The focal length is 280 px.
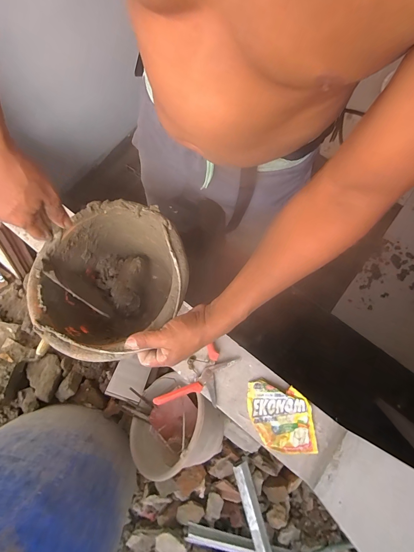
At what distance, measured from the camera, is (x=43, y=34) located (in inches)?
30.29

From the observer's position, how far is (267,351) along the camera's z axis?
46.11 inches

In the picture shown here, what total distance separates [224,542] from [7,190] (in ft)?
3.941

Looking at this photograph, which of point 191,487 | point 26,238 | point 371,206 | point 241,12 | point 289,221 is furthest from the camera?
point 191,487

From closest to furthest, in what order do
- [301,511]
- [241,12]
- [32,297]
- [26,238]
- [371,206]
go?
[241,12]
[371,206]
[32,297]
[26,238]
[301,511]

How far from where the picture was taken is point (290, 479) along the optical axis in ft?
3.295

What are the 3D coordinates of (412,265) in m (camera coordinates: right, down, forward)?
(0.813, -0.043, 1.094)

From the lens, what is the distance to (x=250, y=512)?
91.7 centimetres

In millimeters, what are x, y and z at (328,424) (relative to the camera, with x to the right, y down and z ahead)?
(238, 290, 542)

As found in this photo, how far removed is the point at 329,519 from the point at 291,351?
2.068 feet

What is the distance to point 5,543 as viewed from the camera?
0.401m

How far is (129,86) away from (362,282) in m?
1.172

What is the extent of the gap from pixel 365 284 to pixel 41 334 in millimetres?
1116

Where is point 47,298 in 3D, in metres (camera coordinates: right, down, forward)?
(-0.252, 0.035, 0.437)

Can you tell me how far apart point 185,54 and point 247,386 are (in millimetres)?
521

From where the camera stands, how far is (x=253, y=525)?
0.917 metres

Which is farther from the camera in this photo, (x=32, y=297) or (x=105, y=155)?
(x=105, y=155)

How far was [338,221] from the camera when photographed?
0.291 metres

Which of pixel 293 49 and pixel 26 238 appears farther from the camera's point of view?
pixel 26 238

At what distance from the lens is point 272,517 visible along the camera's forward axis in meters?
0.977

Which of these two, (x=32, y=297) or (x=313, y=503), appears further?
(x=313, y=503)

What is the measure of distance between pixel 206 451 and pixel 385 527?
56.7 cm

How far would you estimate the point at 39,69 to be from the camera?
2.635 ft
